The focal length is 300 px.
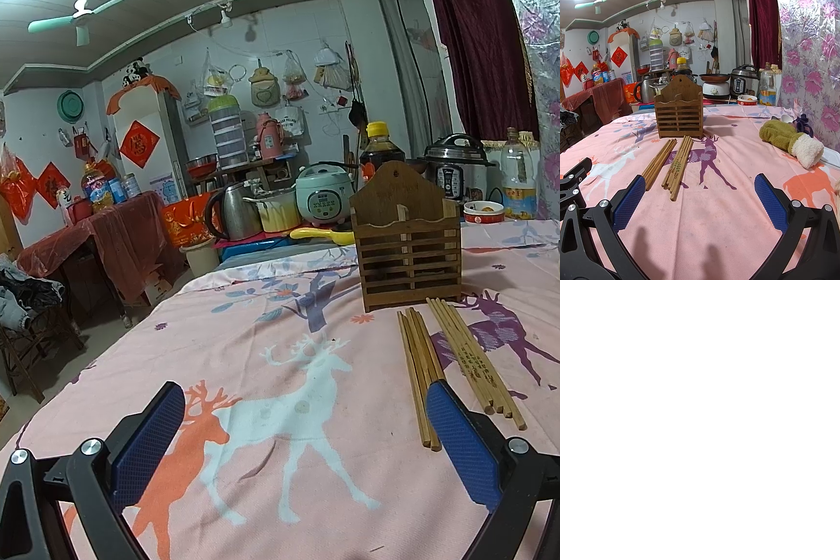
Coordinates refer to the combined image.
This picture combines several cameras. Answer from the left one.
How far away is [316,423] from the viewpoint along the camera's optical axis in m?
0.221

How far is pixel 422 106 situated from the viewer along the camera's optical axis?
1.868 m

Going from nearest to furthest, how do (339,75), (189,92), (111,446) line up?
1. (111,446)
2. (339,75)
3. (189,92)

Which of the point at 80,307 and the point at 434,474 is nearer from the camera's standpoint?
the point at 434,474

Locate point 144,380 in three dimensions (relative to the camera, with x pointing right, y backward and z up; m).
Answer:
(-0.169, -0.325, -0.120)

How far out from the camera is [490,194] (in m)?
0.859

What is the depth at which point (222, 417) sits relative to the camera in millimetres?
247

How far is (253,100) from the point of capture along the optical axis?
2.168 meters

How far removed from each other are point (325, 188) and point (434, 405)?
0.953 m

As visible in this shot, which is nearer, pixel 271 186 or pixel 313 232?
pixel 313 232

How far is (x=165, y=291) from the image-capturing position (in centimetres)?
212.6

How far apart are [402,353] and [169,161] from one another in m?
2.447

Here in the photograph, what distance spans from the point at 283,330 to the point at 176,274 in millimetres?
2125

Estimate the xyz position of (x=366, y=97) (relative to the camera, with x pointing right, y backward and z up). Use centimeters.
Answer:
(63.3, -193.0, 142.8)

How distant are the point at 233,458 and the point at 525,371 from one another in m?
0.269

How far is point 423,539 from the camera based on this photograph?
0.341 ft

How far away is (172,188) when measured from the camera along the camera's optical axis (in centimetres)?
230.8
